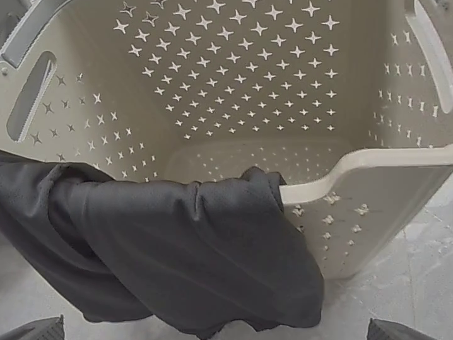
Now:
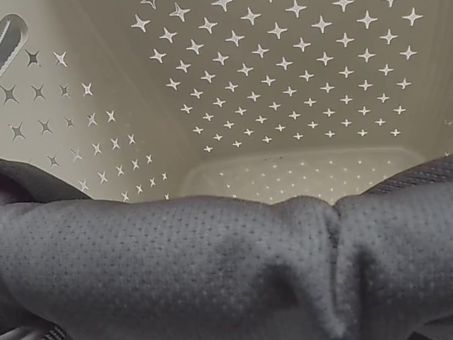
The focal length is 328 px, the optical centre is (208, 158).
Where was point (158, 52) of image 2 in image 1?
[148, 69]
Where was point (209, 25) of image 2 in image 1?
[184, 53]
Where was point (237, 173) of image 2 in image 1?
[211, 155]
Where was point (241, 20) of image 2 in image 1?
[207, 50]
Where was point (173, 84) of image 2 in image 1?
[159, 91]
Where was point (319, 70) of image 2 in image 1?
[266, 83]
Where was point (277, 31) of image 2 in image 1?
[233, 58]
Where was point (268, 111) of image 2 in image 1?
[231, 110]
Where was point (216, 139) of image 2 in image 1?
[193, 129]
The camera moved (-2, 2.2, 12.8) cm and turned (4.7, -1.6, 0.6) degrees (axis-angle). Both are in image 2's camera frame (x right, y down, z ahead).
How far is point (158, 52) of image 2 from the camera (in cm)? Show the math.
Match in image 1: (148, 69)
Lens distortion: small
With the camera's turn undone = (148, 69) rotated by (-4.7, 1.6, -0.6) degrees = (158, 98)
Disparity in y = 98 - 52 = 46 px
Pixels from centre = 98 - 158 = -60 px
Depth = (focal length * move down - pixels from centre * move ahead) / disparity = (328 * 2.2 - (-60) * 12.8) / 46 = (721.6 - (-768)) / 46 = 1489.6 / 46 = 32.4 cm
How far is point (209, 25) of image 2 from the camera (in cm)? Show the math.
Match in image 1: (184, 53)
Lens distortion: too large to triangulate
Estimated depth ~ 28.5 cm
